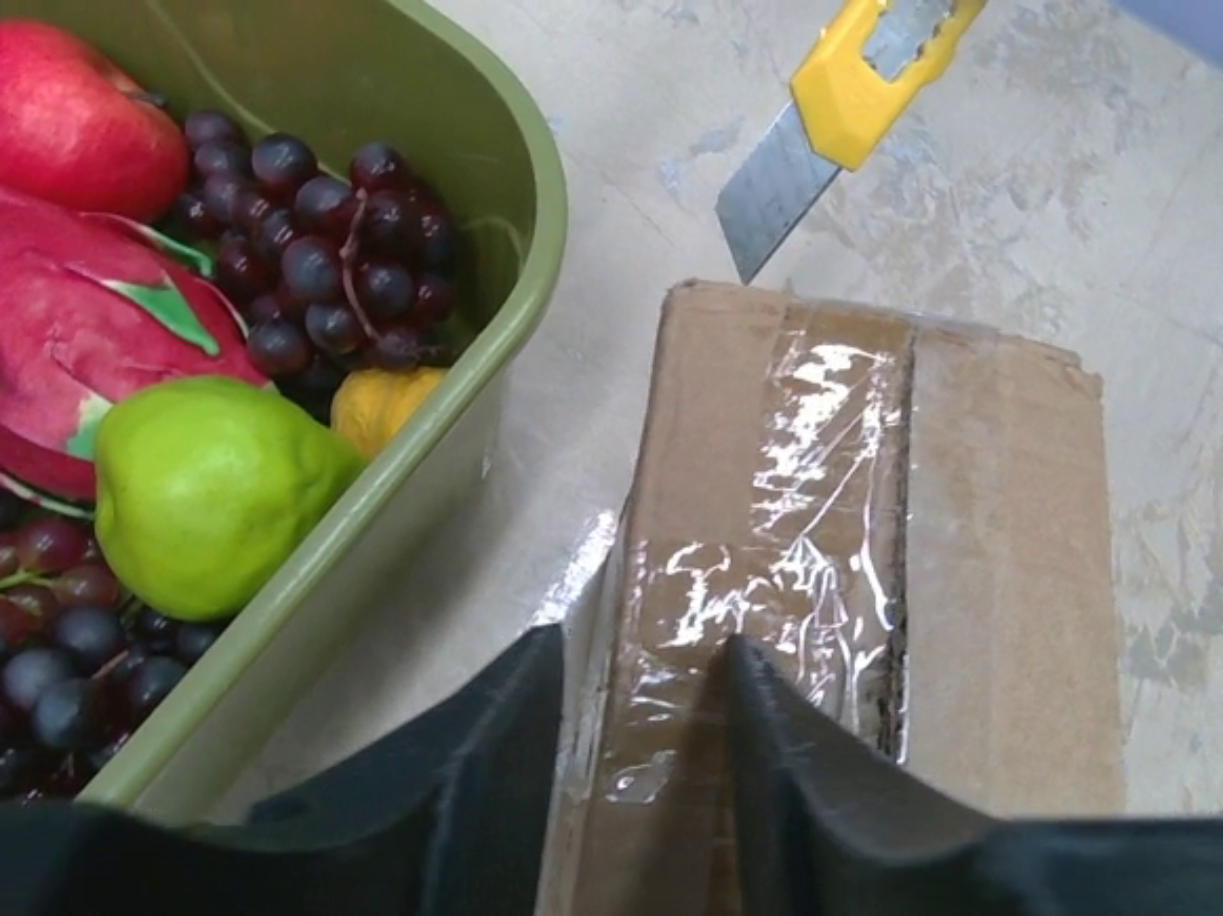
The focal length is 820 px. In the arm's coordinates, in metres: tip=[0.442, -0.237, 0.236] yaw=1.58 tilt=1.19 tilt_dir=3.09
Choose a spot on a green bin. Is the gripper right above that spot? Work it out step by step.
Green bin: at (344, 74)
Where the gripper would land: (641, 647)
Offset right in the picture ≈ -0.098 m
Offset up in the picture ≈ 0.211 m
Picture right, in the arm's axes = (cos(yaw), sin(yaw)) = (cos(1.58), sin(1.58)) = (-0.009, 1.000)
Picture up, in the arm's axes = (-sin(yaw), cos(yaw)) = (-1.000, -0.009)
Move = offset right · picture right + offset up · picture up = -0.098 · (-0.009, 1.000) + 0.211 · (-1.000, -0.009) = (-0.210, -0.100) m
Target = tip + move = (0.442, -0.237) + (-0.210, -0.100) = (0.232, -0.337) m
Length of the move = √((-0.210)² + (-0.100)²) = 0.233 m
Lined up (within 0.02 m)? 0.233 ≥ 0.02, so no
